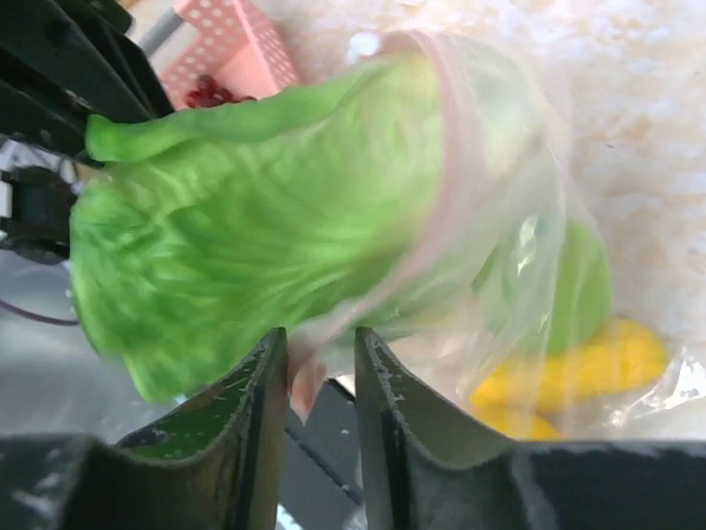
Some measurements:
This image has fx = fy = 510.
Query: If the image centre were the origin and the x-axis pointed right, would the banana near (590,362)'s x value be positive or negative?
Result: Positive.
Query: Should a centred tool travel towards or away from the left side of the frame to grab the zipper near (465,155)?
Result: Away from.
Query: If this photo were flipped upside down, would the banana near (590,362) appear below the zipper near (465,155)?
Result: No.
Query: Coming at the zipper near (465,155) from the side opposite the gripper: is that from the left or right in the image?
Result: Right.
